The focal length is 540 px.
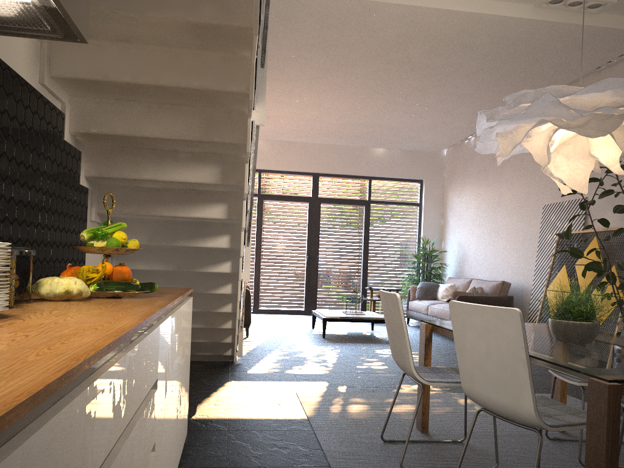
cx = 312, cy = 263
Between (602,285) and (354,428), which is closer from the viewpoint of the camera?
(354,428)

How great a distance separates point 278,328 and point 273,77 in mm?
3805

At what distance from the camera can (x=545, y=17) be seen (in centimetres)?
505

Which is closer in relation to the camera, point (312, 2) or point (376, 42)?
point (312, 2)

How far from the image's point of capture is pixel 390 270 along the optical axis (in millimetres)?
11339

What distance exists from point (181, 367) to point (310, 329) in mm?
6094

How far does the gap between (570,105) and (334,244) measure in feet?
28.7

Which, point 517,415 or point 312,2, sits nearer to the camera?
point 517,415

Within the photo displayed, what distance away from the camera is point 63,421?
752 millimetres

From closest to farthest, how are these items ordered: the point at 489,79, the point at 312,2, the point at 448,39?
the point at 312,2 → the point at 448,39 → the point at 489,79

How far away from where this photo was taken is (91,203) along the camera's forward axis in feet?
10.3

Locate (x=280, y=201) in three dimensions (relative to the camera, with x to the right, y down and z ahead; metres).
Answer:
(-0.64, -1.27, 11.00)

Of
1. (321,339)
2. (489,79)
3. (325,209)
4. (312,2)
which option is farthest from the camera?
(325,209)

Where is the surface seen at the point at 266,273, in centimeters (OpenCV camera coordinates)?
(-92, 20, 1097)

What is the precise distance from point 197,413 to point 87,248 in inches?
75.9

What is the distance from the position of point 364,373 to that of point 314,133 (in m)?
5.67

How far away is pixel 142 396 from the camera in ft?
4.73

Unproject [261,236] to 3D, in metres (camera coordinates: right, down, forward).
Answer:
(-1.01, -0.54, 10.88)

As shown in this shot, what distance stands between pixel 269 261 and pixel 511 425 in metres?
7.72

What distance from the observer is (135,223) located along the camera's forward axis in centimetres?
350

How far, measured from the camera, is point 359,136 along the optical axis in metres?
9.92

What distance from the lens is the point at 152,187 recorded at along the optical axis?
3.23m

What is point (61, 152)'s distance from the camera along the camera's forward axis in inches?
99.3
